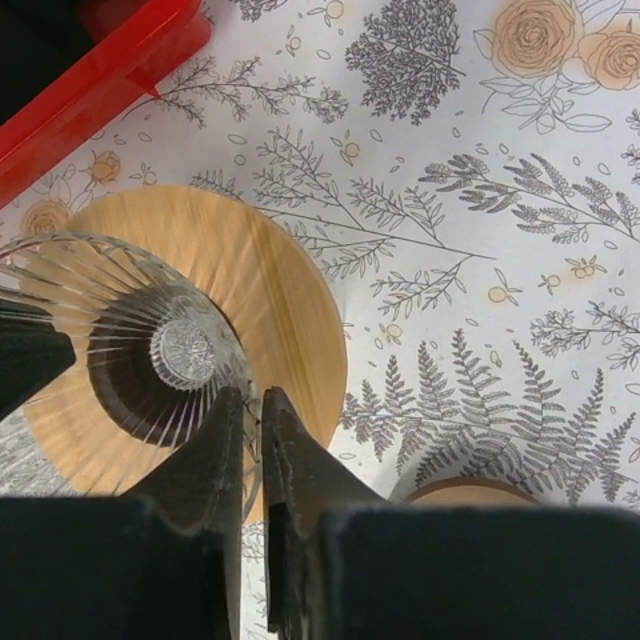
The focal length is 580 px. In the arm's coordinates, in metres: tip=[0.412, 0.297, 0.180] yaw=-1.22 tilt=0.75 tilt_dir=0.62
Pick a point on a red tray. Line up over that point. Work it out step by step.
Red tray: pixel (148, 34)
Going straight down, the gripper lands at: (283, 367)
Error right in the picture ≈ -0.073 m
Error up in the picture ≈ 0.126 m
Picture right, in the arm's axes = (cos(yaw), sin(yaw)) = (cos(-1.22), sin(-1.22)) = (0.344, -0.939)
Picture up, in the arm's axes = (-sin(yaw), cos(yaw)) = (0.939, 0.344)
Move = error right × picture right + error up × picture up = -0.073 × (0.344, -0.939) + 0.126 × (0.939, 0.344) = (0.093, 0.112) m
New position = tip + move = (0.412, 0.297) + (0.093, 0.112) = (0.505, 0.409) m
Length of the move = √(0.093² + 0.112²) = 0.146 m
Lined up to begin with (within 0.02 m)? 0.146 ≥ 0.02, so no
